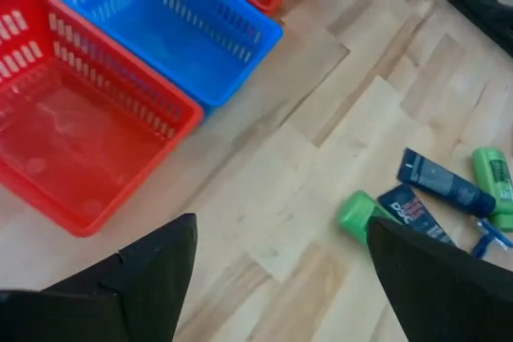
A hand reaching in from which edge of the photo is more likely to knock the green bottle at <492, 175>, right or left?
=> right
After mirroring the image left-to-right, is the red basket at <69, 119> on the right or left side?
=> right
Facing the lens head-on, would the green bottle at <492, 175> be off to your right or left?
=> left
